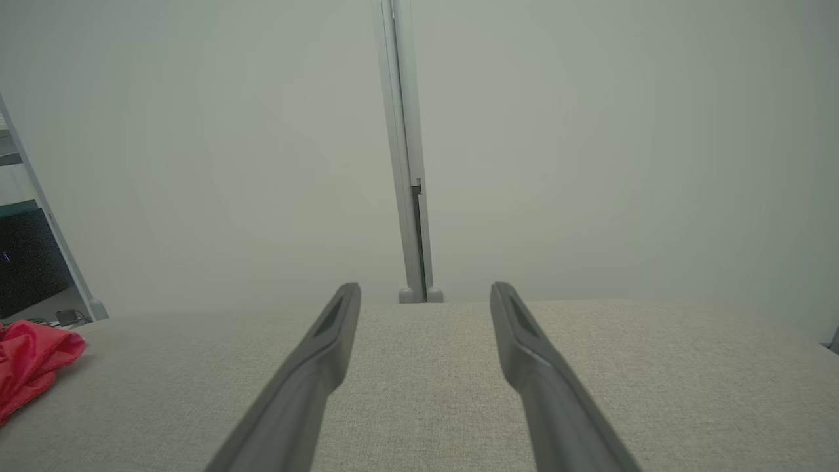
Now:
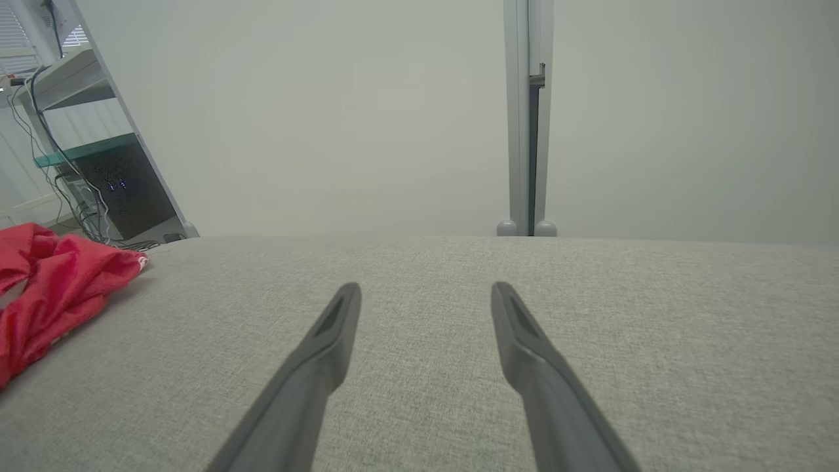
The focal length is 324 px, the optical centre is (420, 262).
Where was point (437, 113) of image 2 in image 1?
[345, 207]
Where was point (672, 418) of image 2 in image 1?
[446, 397]
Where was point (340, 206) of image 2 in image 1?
[261, 280]
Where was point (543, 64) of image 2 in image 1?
[419, 179]
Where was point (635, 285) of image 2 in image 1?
[454, 332]
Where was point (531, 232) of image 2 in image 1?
[425, 297]
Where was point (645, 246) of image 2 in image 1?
[472, 307]
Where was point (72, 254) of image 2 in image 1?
[26, 337]
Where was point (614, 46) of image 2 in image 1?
[463, 169]
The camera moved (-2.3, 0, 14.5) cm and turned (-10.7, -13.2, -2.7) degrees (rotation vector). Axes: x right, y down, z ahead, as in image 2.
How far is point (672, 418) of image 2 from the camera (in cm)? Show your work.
In image 1: (446, 397)
Lens distortion: small
Without the rotation = (446, 397) rotated by (10.7, 13.2, 2.7) degrees = (515, 337)
Parallax in x = 515 - 672 = -157 px
Pixels from centre = 515 - 420 = 95 px
Depth = (focal length · move right - pixels from centre · move ahead) / parallax = (324 · (-2.3) - 95 · 14.5) / (-157) = (-745.2 - 1377.5) / (-157) = -2122.7 / (-157) = 13.5 cm
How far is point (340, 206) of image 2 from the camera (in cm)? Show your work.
In image 1: (261, 280)
Lens distortion: small
Without the rotation = (261, 280) rotated by (10.7, 13.2, 2.7) degrees = (346, 215)
Parallax in y = 215 - 206 = 9 px, too small to triangulate
Depth ≈ 75.2 cm
